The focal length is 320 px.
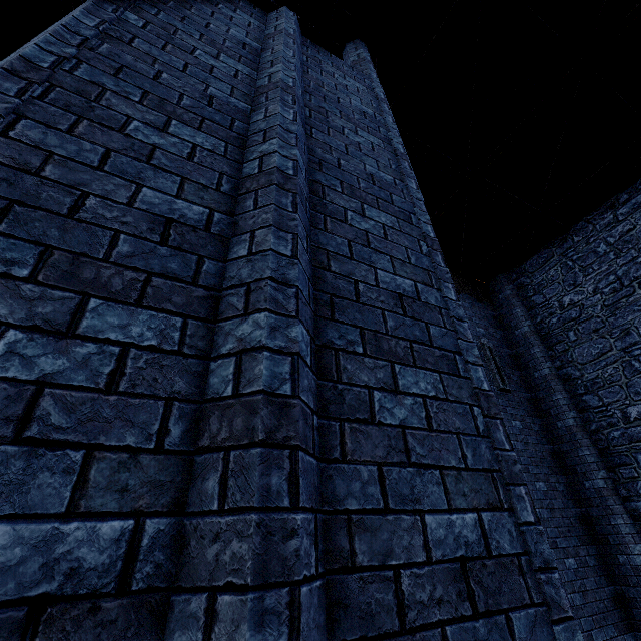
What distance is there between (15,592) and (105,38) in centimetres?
314

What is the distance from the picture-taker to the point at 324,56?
4.46m

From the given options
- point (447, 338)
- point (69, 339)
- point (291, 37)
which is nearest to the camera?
point (69, 339)

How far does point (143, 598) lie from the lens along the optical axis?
901 mm

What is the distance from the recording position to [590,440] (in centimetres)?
837

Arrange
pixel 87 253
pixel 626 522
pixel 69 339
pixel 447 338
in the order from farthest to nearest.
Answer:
1. pixel 626 522
2. pixel 447 338
3. pixel 87 253
4. pixel 69 339

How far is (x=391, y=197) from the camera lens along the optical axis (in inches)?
119

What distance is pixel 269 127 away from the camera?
7.78 ft

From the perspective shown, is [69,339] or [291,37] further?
[291,37]

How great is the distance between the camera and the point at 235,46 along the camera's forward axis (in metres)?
3.24

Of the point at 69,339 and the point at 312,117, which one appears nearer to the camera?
the point at 69,339

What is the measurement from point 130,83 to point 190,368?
2.06m

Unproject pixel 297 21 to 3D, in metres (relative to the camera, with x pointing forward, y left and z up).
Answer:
(4.34, 0.31, 4.05)

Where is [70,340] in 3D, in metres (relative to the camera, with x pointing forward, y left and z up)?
(1.16, 0.90, -0.07)

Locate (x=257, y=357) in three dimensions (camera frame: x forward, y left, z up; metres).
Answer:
(1.28, 0.25, -0.15)

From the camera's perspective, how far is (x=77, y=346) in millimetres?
1157

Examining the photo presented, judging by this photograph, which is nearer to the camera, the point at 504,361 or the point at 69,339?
the point at 69,339

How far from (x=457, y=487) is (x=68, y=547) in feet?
5.16

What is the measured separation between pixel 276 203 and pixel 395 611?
6.36ft

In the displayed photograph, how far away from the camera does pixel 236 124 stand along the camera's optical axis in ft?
8.04

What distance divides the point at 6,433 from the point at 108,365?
32cm

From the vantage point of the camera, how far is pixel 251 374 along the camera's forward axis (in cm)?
124

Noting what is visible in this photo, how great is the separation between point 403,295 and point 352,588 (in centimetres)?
166
